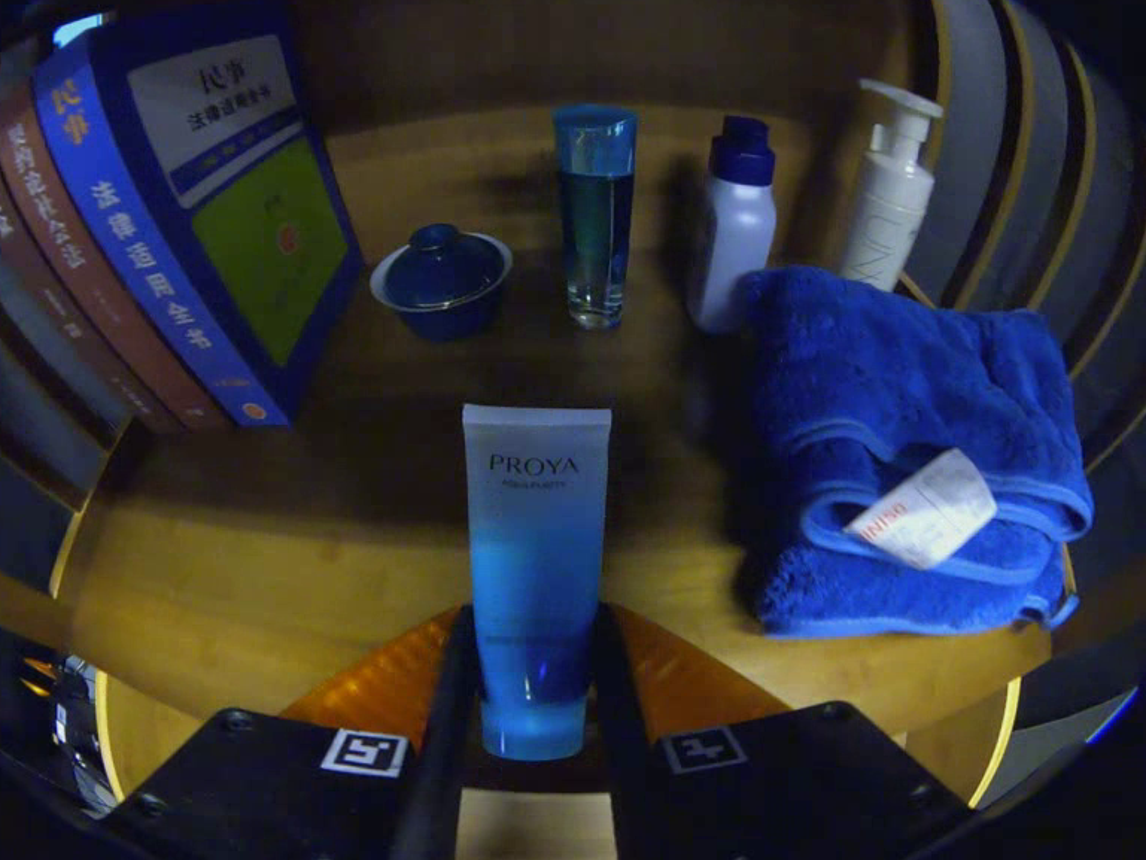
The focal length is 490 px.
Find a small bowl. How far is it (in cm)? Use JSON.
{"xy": [437, 280], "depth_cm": 22.9}
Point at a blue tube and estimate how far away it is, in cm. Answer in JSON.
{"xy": [535, 447], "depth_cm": 11.5}
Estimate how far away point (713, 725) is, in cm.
7.0
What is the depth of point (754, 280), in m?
0.194
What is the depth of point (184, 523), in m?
0.200
